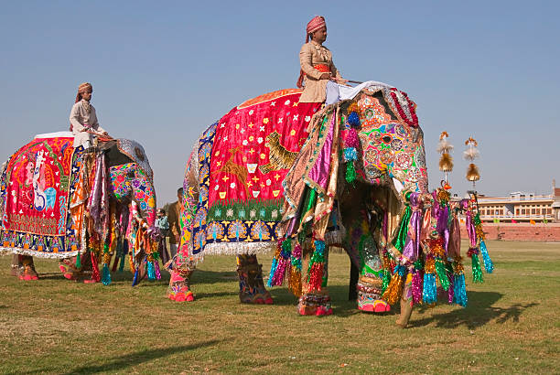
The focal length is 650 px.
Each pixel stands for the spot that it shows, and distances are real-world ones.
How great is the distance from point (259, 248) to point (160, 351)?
2.46 meters

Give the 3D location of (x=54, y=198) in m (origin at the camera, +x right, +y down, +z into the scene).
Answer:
(-4.06, 0.21, 11.66)

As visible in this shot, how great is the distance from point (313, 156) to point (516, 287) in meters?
5.57

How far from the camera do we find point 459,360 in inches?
213

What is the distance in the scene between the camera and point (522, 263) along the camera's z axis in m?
17.5

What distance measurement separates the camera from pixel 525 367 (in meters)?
5.21

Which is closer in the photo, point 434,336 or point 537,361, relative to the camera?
point 537,361

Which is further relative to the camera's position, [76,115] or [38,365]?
[76,115]

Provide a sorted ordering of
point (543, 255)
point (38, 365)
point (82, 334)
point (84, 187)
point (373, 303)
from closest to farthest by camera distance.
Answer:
1. point (38, 365)
2. point (82, 334)
3. point (373, 303)
4. point (84, 187)
5. point (543, 255)

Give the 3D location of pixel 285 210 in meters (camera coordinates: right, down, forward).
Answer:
(0.06, 0.28, 7.78)

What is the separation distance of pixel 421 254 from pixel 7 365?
13.2ft

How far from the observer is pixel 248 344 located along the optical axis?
607 cm

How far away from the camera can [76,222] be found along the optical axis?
37.2 feet

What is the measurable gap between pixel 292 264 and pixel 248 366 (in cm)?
239

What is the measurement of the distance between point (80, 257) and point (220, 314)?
15.9 feet

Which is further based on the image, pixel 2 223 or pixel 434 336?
pixel 2 223

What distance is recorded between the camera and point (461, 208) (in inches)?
264

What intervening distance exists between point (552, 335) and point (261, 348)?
3.00 metres

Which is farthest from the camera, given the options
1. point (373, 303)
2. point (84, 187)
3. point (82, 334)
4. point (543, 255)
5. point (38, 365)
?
point (543, 255)

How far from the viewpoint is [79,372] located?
4891 millimetres

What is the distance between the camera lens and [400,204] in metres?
7.68

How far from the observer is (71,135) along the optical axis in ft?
39.4

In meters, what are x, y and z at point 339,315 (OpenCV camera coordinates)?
(0.73, 1.56, 7.93)
